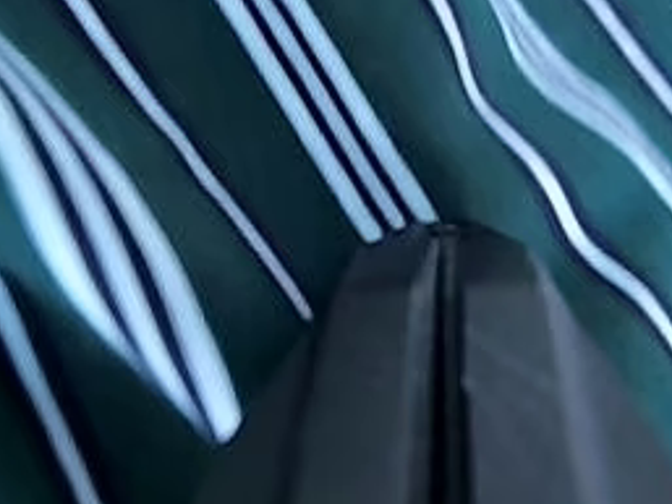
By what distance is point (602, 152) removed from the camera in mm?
117

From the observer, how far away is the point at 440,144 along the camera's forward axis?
0.104 metres

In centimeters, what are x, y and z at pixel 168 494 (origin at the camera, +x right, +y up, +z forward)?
(-1.9, -2.7, 9.4)

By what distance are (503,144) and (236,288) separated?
42 mm

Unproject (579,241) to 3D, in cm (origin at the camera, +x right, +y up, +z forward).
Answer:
(3.5, 0.2, 11.1)

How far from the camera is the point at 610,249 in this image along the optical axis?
0.114 m

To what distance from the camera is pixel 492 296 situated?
0.073 metres

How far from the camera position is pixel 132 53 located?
0.312 feet

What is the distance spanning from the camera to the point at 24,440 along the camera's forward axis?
3.75 inches

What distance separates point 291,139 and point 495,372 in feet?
0.145

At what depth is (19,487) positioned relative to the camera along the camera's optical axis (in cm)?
9.6

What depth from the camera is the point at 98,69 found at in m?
0.094

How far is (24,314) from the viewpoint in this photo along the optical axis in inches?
3.68

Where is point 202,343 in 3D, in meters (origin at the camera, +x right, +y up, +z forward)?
(-0.015, -0.010, 0.093)
